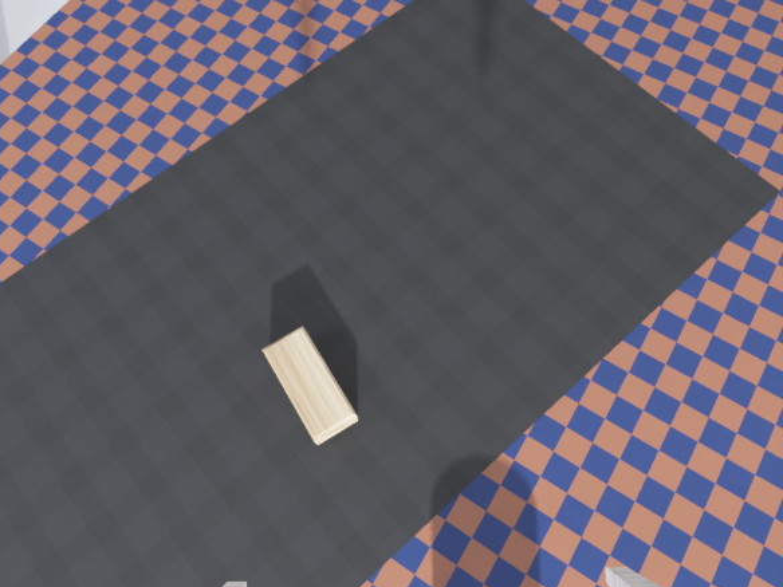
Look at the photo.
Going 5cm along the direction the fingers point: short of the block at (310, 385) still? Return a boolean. true
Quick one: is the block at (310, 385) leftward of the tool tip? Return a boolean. true
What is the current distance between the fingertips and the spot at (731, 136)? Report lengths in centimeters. 34.4cm
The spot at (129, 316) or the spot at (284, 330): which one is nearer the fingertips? the spot at (284, 330)
